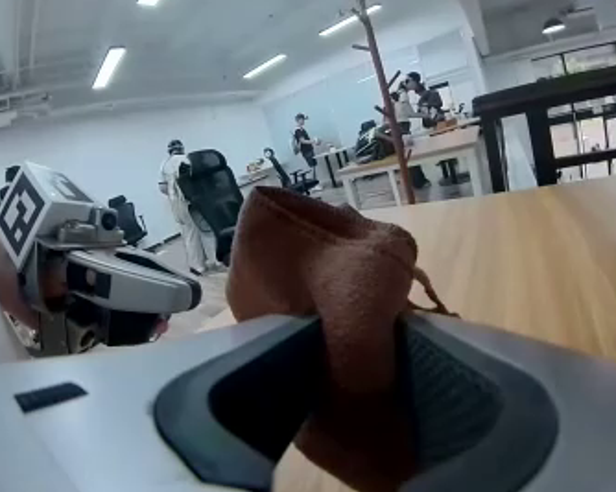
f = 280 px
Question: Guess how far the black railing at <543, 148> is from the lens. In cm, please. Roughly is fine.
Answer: approximately 58 cm

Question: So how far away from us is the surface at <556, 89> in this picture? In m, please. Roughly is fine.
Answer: approximately 0.46 m

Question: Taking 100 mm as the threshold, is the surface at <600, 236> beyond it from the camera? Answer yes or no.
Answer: yes

